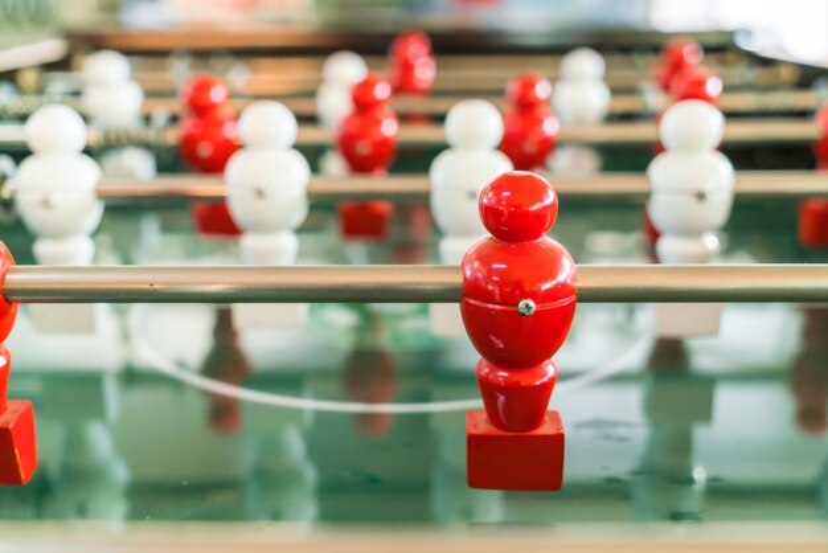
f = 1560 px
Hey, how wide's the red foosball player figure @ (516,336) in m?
roughly 0.033m
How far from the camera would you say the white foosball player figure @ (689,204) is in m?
Close to 0.709m.
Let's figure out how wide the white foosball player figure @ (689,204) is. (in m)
Close to 0.039m.
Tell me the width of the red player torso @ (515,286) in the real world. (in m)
Probably around 0.037m.
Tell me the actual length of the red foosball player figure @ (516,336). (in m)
I make the red foosball player figure @ (516,336) about 0.106m.
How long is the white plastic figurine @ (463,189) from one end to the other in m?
Somewhere around 0.111m.
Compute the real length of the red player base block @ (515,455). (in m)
Around 0.034m, longest side.
